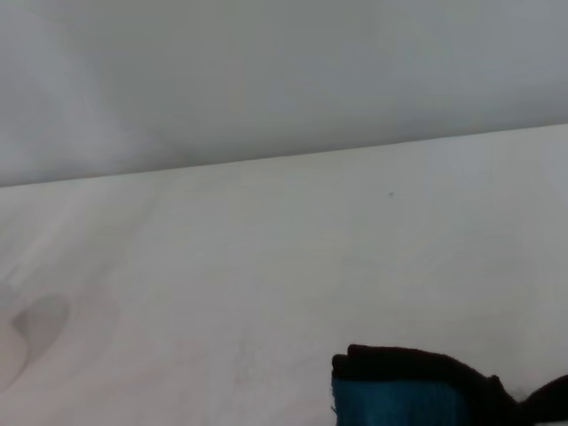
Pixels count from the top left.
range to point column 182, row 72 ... 44.8 centimetres
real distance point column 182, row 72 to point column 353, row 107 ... 14.5 centimetres
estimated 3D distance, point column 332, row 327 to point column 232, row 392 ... 7.0 centimetres
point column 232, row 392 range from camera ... 31.7 centimetres
